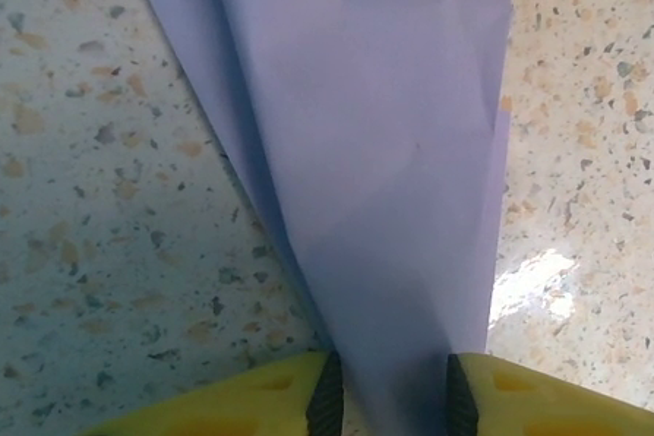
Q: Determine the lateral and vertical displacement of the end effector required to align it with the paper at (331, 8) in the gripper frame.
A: Left: 0.010 m / up: 0.055 m.
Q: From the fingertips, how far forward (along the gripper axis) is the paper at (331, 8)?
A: 0.022 m.
